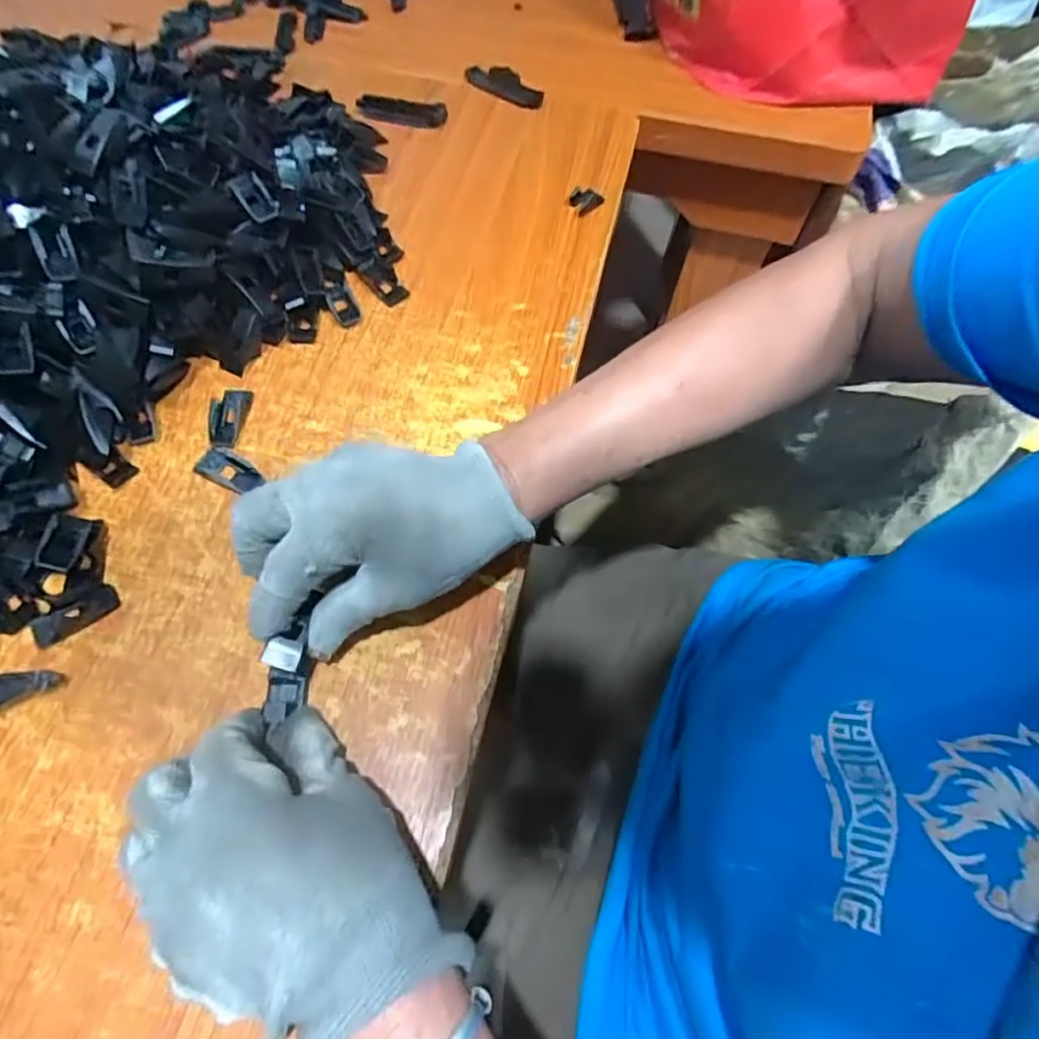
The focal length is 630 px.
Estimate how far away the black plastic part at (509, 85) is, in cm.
54.6
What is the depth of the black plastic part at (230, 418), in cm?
38.9
